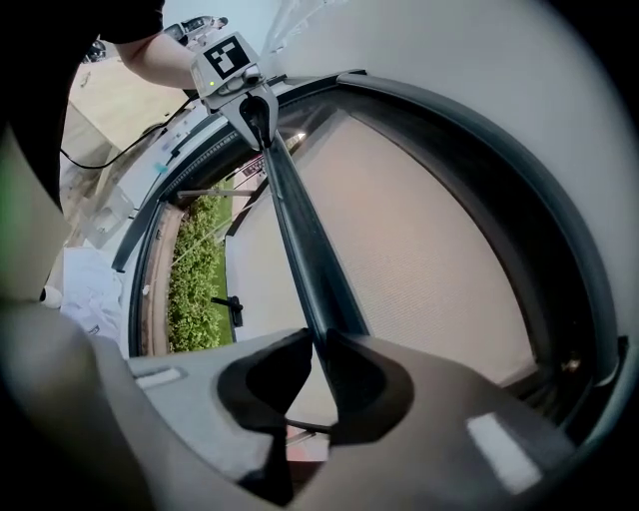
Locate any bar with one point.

[300, 240]

